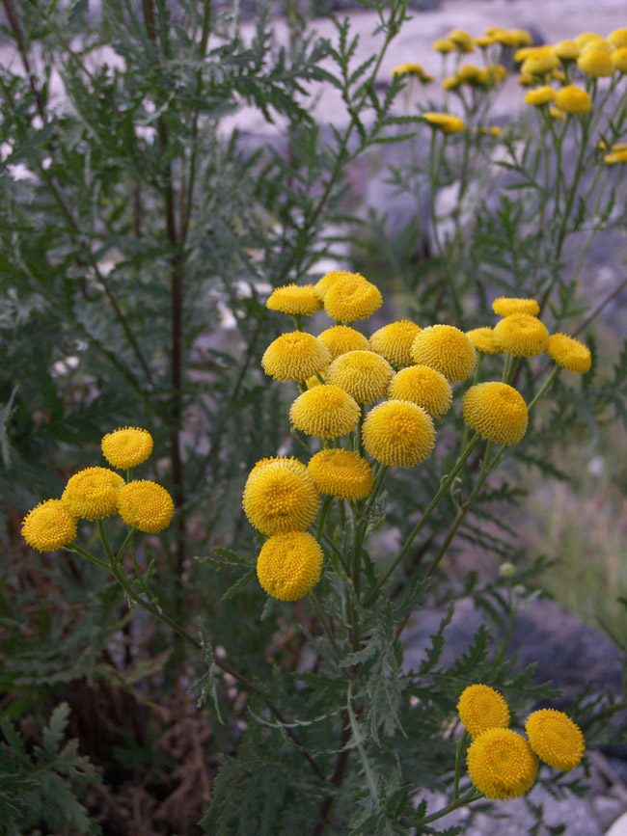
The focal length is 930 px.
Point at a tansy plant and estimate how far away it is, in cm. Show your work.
Position in the image: (342, 518)
Edges: (327, 275), (404, 830)
Size in the image = sqrt((404 - 327)^2 + (830 - 275)^2) = 560 px
Physical size: about 8.5 cm
Depth = focal length * physical size / size in the image = 930 * 8.5 / 560 = 14.1 cm
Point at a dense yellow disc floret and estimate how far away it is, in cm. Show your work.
Position in the image: (281, 498)
Edges: (244, 496), (319, 499)
Size in the image = sqrt((319 - 244)^2 + (499 - 496)^2) = 75 px
Physical size: about 1.1 cm
Depth = focal length * physical size / size in the image = 930 * 1.1 / 75 = 13.6 cm
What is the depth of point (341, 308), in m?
0.15
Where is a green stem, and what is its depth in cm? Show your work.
Position in the image: (424, 518)
Edges: (367, 605), (477, 433)
Size in the image = sqrt((477 - 367)^2 + (605 - 433)^2) = 204 px
Physical size: about 3.0 cm
Depth = focal length * physical size / size in the image = 930 * 3.0 / 204 = 13.7 cm
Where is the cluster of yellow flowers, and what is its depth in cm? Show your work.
Position in the image: (391, 420)
Edges: (246, 513), (527, 299)
Size in the image = sqrt((527 - 246)^2 + (513 - 299)^2) = 353 px
Physical size: about 5.3 cm
Depth = focal length * physical size / size in the image = 930 * 5.3 / 353 = 14.0 cm
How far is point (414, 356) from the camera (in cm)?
14.5
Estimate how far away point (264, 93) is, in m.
0.19
